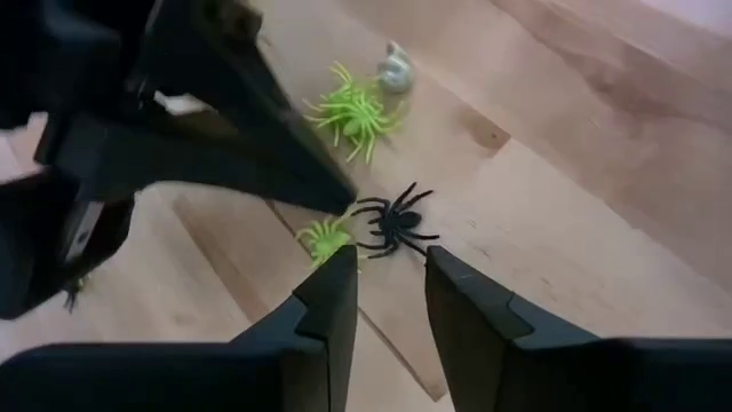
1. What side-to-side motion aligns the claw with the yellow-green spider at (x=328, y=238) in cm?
2.5 left
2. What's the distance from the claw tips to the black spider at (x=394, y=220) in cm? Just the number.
3.5
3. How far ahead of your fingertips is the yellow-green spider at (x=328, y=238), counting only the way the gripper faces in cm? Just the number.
4.2
